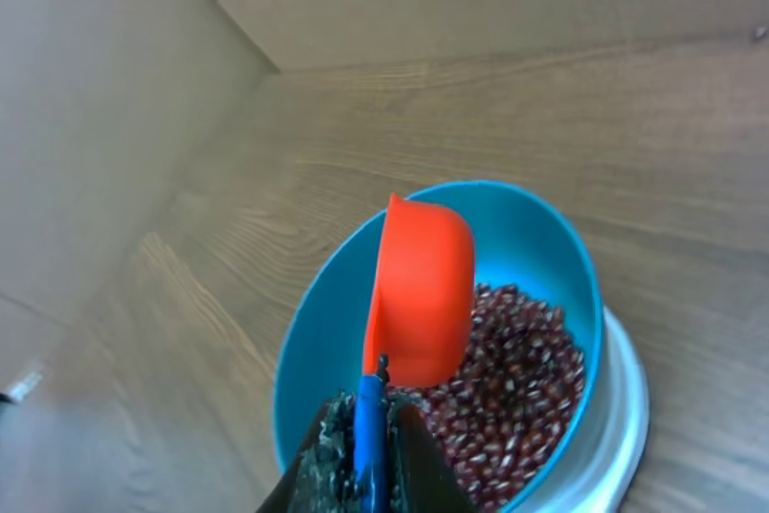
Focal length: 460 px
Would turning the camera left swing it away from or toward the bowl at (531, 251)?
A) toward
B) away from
B
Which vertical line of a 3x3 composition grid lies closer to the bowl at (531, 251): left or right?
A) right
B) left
A
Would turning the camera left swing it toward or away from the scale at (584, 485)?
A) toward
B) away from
B
